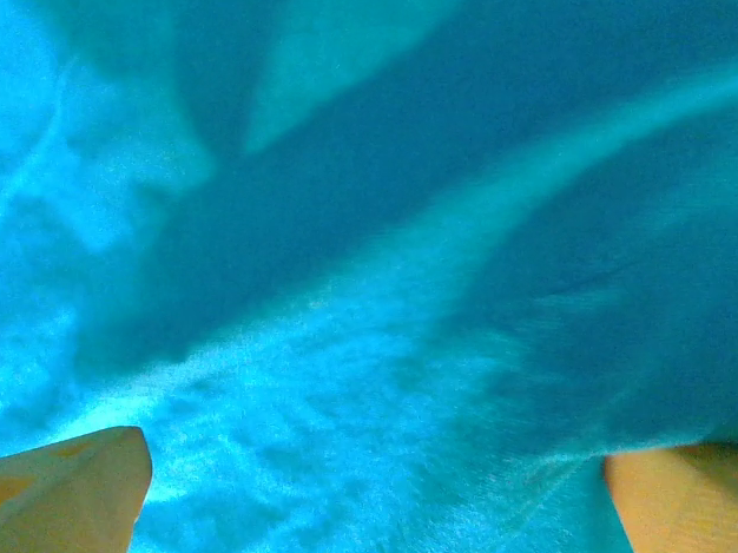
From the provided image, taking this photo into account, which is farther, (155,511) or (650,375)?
(155,511)

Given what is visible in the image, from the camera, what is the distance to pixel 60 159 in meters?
0.10

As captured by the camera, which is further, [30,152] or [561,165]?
[30,152]

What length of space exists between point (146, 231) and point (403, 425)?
7.0 cm

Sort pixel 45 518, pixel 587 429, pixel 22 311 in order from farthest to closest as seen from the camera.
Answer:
pixel 22 311 → pixel 587 429 → pixel 45 518

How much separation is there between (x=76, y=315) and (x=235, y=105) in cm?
6.3

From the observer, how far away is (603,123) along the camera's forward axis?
7.5 cm

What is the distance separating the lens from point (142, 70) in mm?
92

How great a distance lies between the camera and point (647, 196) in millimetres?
76

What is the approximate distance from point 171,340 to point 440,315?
0.06 m

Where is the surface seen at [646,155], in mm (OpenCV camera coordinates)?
(46, -20, 76)

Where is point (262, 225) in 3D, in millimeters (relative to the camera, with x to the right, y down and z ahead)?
(-22, -10, 93)

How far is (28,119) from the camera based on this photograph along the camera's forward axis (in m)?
0.10

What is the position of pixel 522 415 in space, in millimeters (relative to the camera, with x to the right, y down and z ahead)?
(29, 26, 87)

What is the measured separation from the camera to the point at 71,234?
0.11 metres

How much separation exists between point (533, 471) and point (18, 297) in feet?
0.41

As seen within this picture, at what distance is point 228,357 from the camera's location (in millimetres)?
103

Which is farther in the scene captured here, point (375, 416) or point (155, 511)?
point (155, 511)

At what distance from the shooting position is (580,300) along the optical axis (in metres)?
0.08

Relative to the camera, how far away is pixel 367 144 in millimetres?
85

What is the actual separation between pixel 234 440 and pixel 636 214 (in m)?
0.10

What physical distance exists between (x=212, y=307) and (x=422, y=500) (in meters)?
0.06

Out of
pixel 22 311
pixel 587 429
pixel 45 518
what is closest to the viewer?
pixel 45 518
